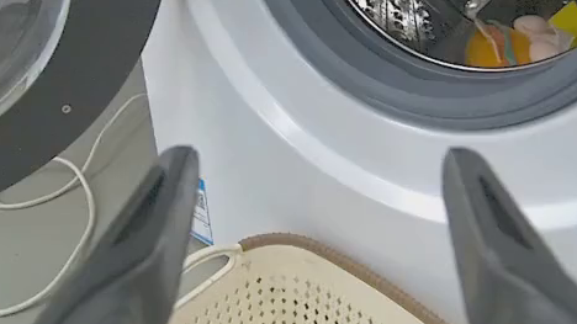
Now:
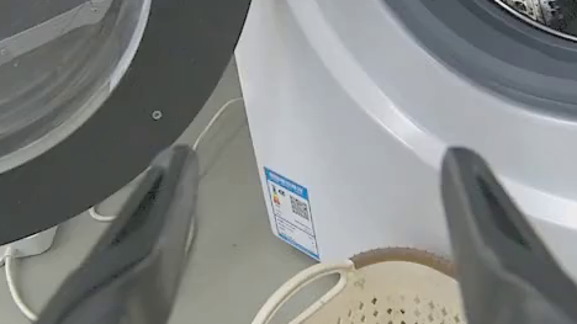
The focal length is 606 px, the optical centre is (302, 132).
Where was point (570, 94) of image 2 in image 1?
[420, 106]
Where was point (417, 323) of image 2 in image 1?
[295, 300]
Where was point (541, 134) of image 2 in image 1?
[399, 138]
